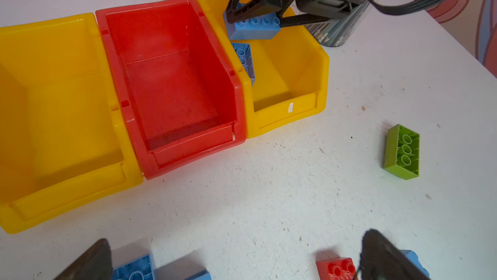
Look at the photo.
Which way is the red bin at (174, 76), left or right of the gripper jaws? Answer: Left.
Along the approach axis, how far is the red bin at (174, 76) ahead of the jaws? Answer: 25.3 centimetres.
